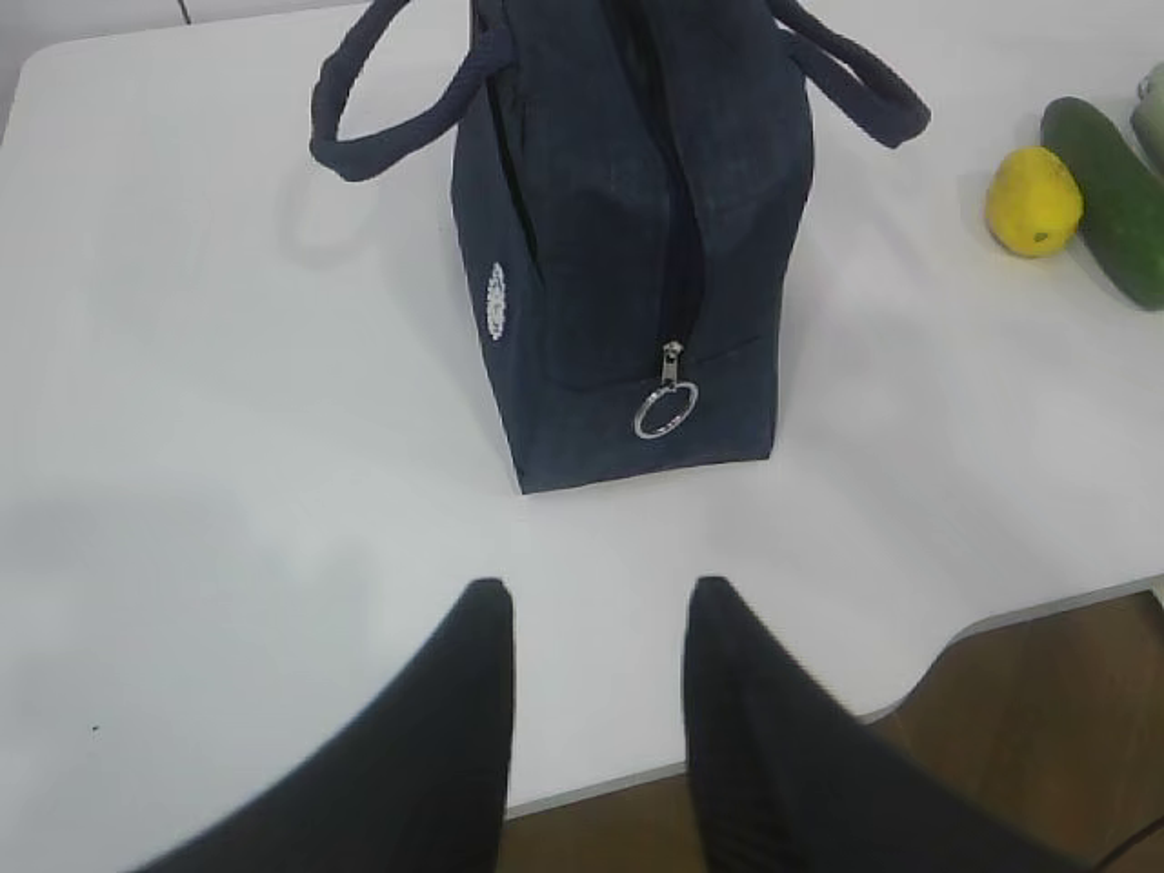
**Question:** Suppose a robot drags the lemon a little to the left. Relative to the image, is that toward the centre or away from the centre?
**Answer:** toward the centre

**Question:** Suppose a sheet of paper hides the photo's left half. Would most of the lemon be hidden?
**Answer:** no

